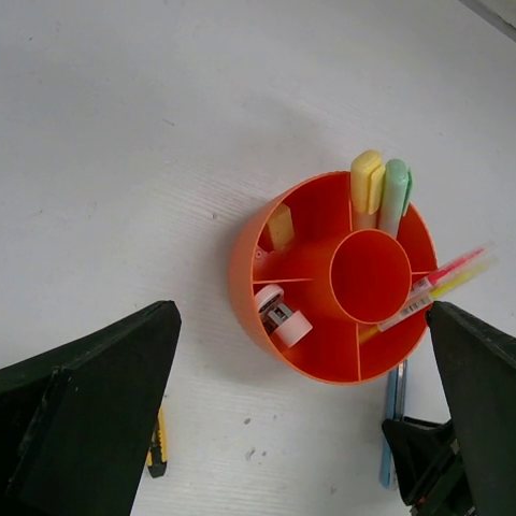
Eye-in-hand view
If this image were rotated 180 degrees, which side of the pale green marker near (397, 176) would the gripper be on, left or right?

right

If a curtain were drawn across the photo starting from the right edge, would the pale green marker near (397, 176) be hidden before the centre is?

yes

